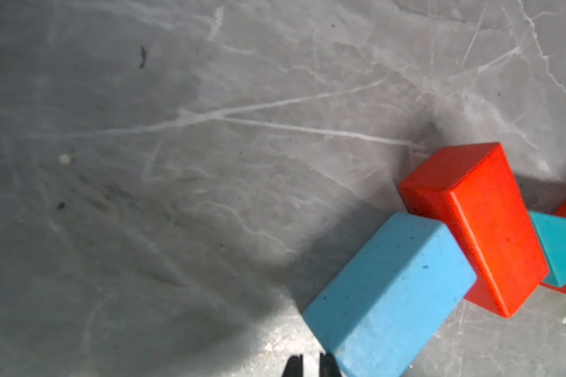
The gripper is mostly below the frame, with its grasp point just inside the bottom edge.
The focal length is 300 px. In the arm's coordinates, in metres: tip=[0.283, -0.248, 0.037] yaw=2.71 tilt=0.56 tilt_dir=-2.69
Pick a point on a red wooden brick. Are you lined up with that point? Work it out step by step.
Red wooden brick: at (462, 190)
Going straight down, the gripper lands at: (298, 332)
Gap right in the picture ≈ 0.050 m
Gap up in the picture ≈ 0.052 m
Picture right, in the arm's axes = (cos(yaw), sin(yaw)) = (cos(2.71), sin(2.71)) = (-0.908, 0.418)
Picture up, in the arm's axes = (-sin(yaw), cos(yaw)) = (-0.418, -0.908)
Move = gap right × picture right + gap up × picture up = 0.050 × (-0.908, 0.418) + 0.052 × (-0.418, -0.908) = (-0.067, -0.026) m
New position = tip + move = (0.283, -0.248) + (-0.067, -0.026) = (0.216, -0.274) m
Distance to move = √((-0.067)² + (-0.026)²) = 0.072 m
Lined up (within 0.02 m)? 0.072 ≥ 0.02, so no
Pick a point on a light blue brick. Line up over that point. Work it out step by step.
Light blue brick: at (379, 311)
Going straight down, the gripper lands at: (298, 332)
Gap right in the picture ≈ 0.018 m
Gap up in the picture ≈ 0.015 m
Picture right, in the arm's axes = (cos(yaw), sin(yaw)) = (cos(2.71), sin(2.71)) = (-0.908, 0.418)
Picture up, in the arm's axes = (-sin(yaw), cos(yaw)) = (-0.418, -0.908)
Move = gap right × picture right + gap up × picture up = 0.018 × (-0.908, 0.418) + 0.015 × (-0.418, -0.908) = (-0.023, -0.006) m
New position = tip + move = (0.283, -0.248) + (-0.023, -0.006) = (0.260, -0.254) m
Distance to move = √((-0.023)² + (-0.006)²) = 0.024 m
Lined up before moving (within 0.02 m)? 0.024 ≥ 0.02, so no
